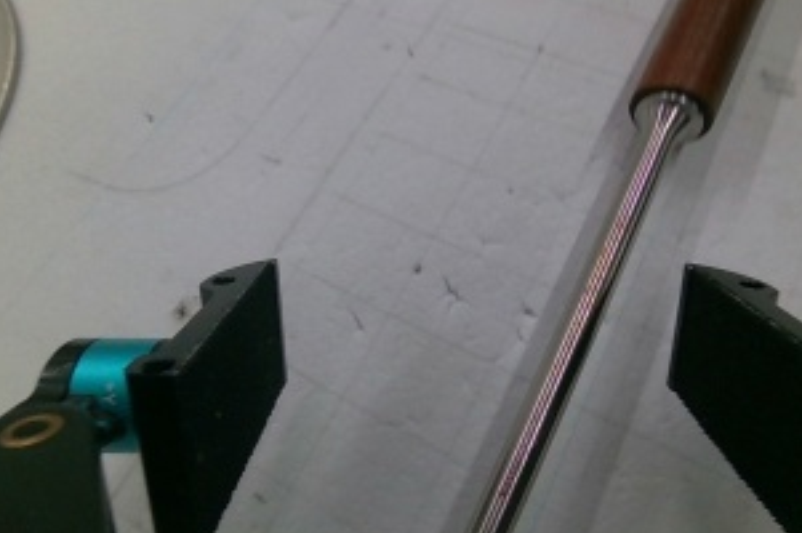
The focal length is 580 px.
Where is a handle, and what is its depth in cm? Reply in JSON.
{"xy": [694, 62], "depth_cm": 11.6}
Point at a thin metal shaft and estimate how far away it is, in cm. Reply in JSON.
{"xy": [670, 121], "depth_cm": 11.6}
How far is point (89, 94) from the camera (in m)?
0.158
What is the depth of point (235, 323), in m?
0.083
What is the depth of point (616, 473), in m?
0.105
